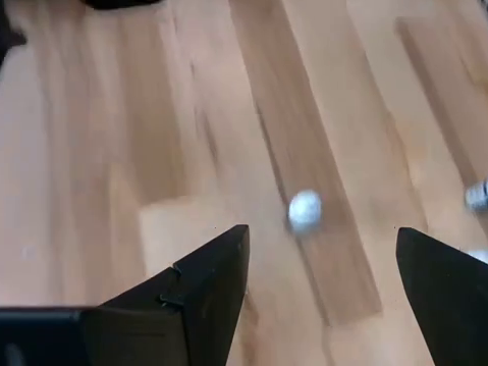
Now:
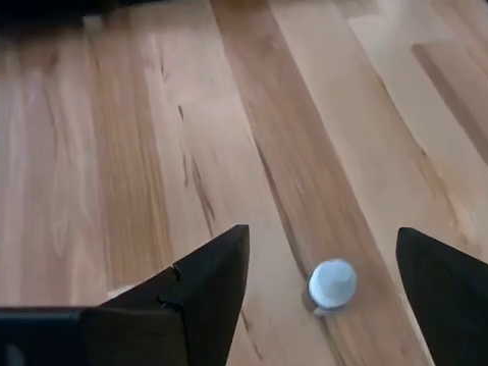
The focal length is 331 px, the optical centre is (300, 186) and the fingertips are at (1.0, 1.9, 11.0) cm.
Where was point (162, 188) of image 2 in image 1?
[178, 131]
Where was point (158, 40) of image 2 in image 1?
[172, 1]
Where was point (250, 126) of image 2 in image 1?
[250, 86]
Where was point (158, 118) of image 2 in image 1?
[173, 74]
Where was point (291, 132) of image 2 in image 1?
[284, 93]
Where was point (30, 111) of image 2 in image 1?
[64, 57]
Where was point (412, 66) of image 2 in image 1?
[392, 40]
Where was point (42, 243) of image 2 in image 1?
[85, 172]
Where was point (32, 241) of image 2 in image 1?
[77, 170]
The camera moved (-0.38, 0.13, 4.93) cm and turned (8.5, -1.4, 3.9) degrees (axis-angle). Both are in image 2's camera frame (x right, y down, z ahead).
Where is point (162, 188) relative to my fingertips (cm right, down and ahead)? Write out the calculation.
In image 1: (178, 131)
Lens distortion: small
Corrected for the turn = (178, 131) rotated by (-8.5, 1.4, -3.9) degrees = (187, 189)
Shift in x = 187 - 162 = 25 px
Pixels from centre = 187 - 300 = -113 px
Depth = (focal length * move right - pixels from centre * move ahead) / shift = (331 * (-0.38) - (-113) * 4.93) / 25 = (-125.78 - (-557.09)) / 25 = 431.31 / 25 = 17.3 cm
Right of the camera = (x - centre x) * depth / focal length = (162 - 300) * 17.3 / 331 = -7.2 cm
Down from the camera = (y - centre y) * depth / focal length = (188 - 186) * 17.3 / 331 = 0.1 cm
Offset = (right, down, depth) - fingertips = (-7.2, 0.1, 17.3) - (1.0, 1.9, 11.0) = (-8.2, -1.8, 6.3) cm
Between the fingers? no
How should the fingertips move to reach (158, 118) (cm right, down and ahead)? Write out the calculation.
In image 1: (173, 74)
Lens distortion: small
Corrected for the turn = (173, 74) rotated by (-8.5, 1.4, -3.9) degrees = (181, 135)
Shift in x = 181 - 158 = 23 px
Pixels from centre = 181 - 300 = -119 px
Depth = (focal length * move right - pixels from centre * move ahead) / shift = (331 * (-0.38) - (-119) * 4.93) / 23 = (-125.78 - (-586.67)) / 23 = 460.89 / 23 = 20.0 cm
Right of the camera = (x - centre x) * depth / focal length = (158 - 300) * 20.0 / 331 = -8.6 cm
Down from the camera = (y - centre y) * depth / focal length = (118 - 186) * 20.0 / 331 = -4.1 cm
Offset = (right, down, depth) - fingertips = (-8.6, -4.1, 20.0) - (1.0, 1.9, 11.0) = (-9.6, -6.0, 9.0) cm
Between the fingers? no
